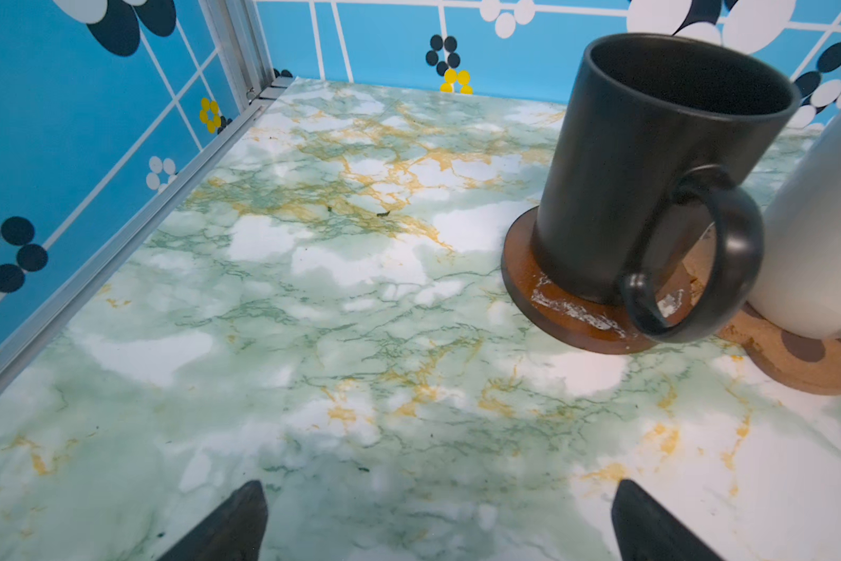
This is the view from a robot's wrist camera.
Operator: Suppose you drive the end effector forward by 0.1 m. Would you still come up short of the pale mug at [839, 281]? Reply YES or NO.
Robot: NO
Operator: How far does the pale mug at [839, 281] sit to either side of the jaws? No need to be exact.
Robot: 18 cm right
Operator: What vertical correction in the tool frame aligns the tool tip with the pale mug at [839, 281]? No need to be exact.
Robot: 2 cm up
